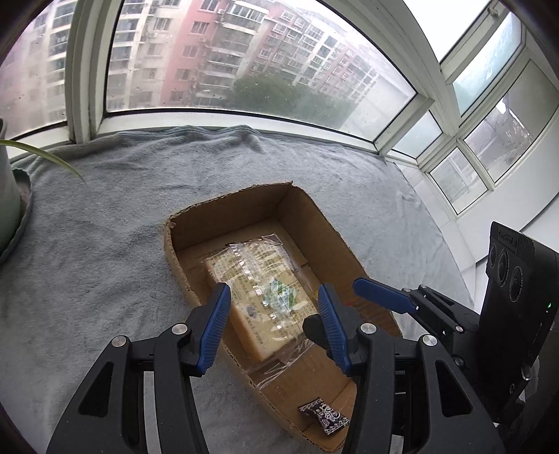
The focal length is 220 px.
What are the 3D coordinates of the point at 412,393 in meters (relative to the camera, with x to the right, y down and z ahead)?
(0.050, 0.059, 0.050)

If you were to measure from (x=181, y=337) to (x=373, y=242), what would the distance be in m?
0.393

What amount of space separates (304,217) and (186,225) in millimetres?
144

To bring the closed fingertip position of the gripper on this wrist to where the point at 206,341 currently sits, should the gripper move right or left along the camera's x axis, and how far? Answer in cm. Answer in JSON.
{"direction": "left", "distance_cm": 2.6}

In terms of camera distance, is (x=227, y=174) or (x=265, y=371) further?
(x=227, y=174)

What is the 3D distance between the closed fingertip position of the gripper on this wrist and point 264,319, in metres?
0.059

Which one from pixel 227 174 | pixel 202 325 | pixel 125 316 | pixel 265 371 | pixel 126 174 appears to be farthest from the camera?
pixel 227 174

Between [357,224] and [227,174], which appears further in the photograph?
[357,224]

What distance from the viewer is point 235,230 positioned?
10.02 inches

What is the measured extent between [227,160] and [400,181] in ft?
2.239

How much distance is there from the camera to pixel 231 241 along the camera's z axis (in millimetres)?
244

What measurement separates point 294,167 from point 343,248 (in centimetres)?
21.3

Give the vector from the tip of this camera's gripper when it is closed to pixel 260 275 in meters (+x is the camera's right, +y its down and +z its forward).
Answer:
(-0.013, 0.004, 0.061)

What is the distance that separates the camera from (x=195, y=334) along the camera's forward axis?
71 millimetres

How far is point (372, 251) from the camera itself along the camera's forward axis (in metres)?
0.370

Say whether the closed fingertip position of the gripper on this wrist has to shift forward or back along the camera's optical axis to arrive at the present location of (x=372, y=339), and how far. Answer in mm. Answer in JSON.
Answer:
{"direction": "back", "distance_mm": 64}

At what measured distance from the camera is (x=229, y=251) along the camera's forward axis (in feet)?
0.645

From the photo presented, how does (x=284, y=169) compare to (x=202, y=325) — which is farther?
(x=284, y=169)

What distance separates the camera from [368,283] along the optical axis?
0.547ft

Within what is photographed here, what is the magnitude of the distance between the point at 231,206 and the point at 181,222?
0.057 metres

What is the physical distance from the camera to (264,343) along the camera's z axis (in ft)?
0.535

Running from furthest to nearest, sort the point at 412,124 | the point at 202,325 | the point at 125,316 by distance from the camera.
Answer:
the point at 412,124 > the point at 125,316 > the point at 202,325

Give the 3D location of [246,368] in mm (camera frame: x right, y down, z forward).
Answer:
(-27, 131, 175)

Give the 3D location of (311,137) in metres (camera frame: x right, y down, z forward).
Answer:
(0.091, -0.237, 0.494)

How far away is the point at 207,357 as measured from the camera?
0.221 ft

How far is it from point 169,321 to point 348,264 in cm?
20.5

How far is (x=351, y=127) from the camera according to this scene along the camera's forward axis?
1.948 ft
